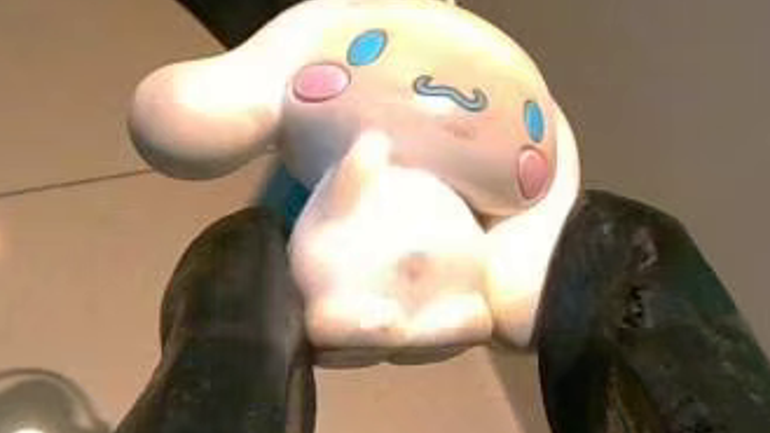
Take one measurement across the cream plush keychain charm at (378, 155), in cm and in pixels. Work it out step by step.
Real span ≈ 4.2 cm
Edge pixels: (267, 26), (533, 334)
Span in the image = √((533 - 267)² + (334 - 26)²) = 407 px
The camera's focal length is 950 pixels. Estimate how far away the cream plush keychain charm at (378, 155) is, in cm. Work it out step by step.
Depth = focal length · real span / span in the image = 950 · 4.2 / 407 = 9.8 cm
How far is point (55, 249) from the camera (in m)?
0.950
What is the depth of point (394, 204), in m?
0.088
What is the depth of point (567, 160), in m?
0.099
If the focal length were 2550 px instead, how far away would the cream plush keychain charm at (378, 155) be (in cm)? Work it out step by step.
Depth = focal length · real span / span in the image = 2550 · 4.2 / 407 = 26.3 cm
